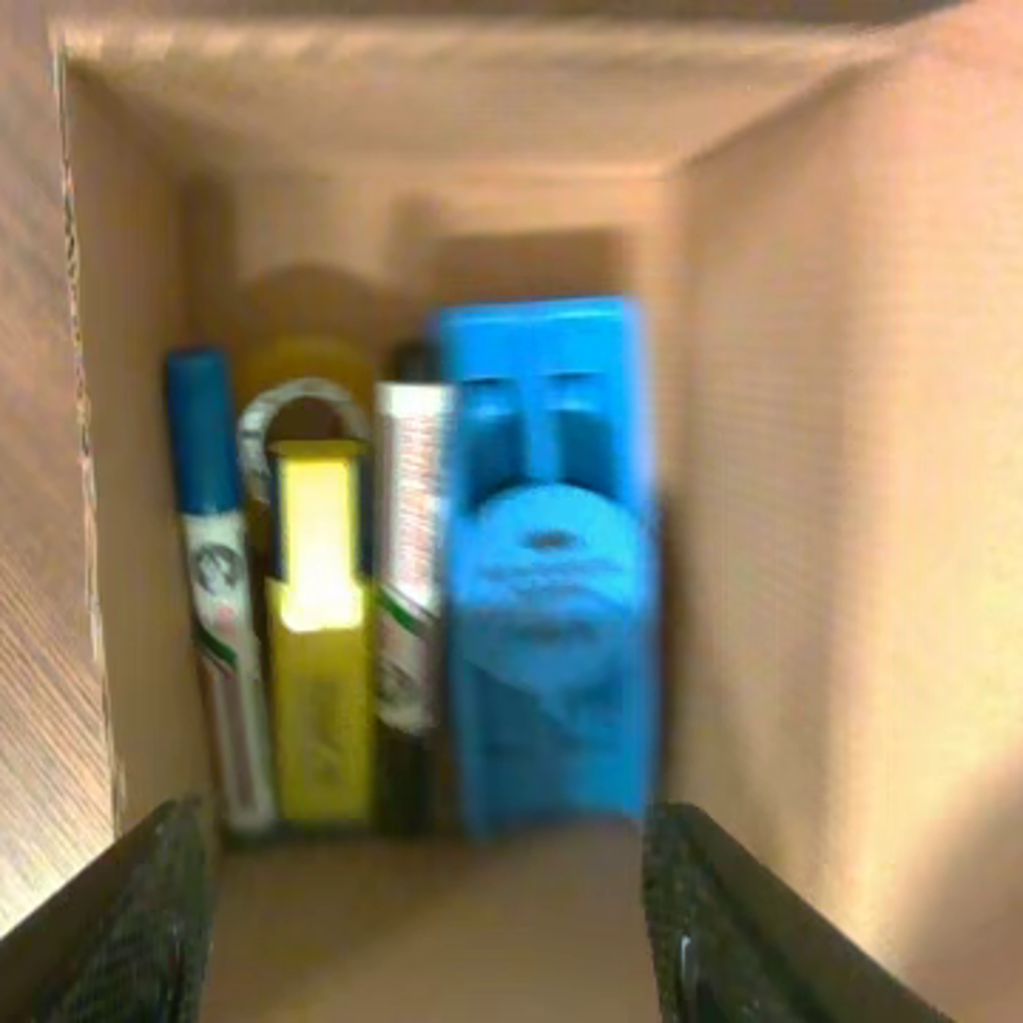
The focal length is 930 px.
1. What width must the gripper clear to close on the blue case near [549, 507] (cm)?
5.4 cm
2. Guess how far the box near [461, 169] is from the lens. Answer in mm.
246 mm
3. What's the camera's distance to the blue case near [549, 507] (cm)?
23.8 cm
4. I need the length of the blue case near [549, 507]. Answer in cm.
14.4 cm
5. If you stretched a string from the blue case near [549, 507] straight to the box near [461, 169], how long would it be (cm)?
9.3 cm
